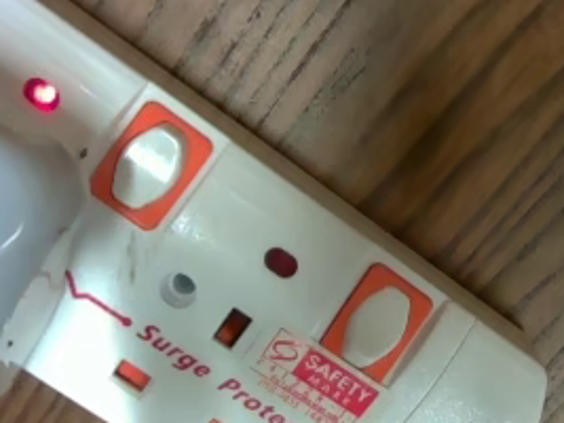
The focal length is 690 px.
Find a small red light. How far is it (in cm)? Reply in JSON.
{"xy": [39, 92], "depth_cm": 12.7}
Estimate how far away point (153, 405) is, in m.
0.145
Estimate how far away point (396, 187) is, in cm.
15.5
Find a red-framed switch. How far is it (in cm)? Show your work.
Location: (157, 157)
Edges: (118, 211), (182, 121)
Apparent span = sqrt((182 - 118)^2 + (211 - 121)^2) = 110 px
Real span: about 2.1 cm
Depth = focal length * real span / apparent span = 690 * 2.1 / 110 = 13.2 cm
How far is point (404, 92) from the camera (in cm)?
14.9
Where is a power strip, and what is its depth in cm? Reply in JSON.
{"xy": [265, 339], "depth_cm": 13.9}
